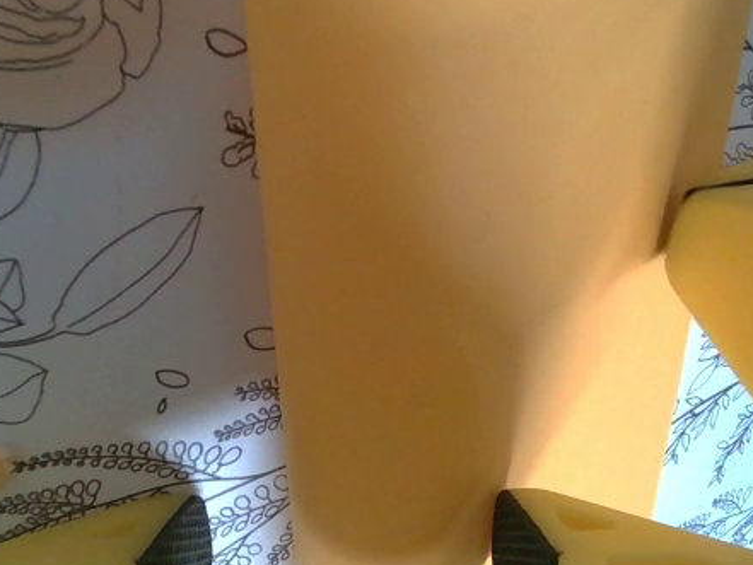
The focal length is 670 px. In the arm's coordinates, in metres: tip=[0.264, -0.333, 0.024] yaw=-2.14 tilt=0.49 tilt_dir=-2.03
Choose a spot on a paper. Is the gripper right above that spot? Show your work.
Paper: at (24, 267)
Going straight down, the gripper lands at: (327, 491)
Offset right in the picture ≈ -0.034 m
Offset up in the picture ≈ 0.042 m
Picture right, in the arm's axes = (cos(yaw), sin(yaw)) = (cos(-2.14), sin(-2.14)) = (-0.539, -0.842)
Picture up, in the arm's axes = (-sin(yaw), cos(yaw)) = (0.842, -0.539)
Move = offset right · picture right + offset up · picture up = -0.034 · (-0.539, -0.842) + 0.042 · (0.842, -0.539) = (0.054, 0.006) m
Goal = tip + move = (0.264, -0.333) + (0.054, 0.006) = (0.318, -0.327) m
Distance to move = √(0.054² + 0.006²) = 0.054 m
Lined up (within 0.02 m)? 0.054 ≥ 0.02, so no
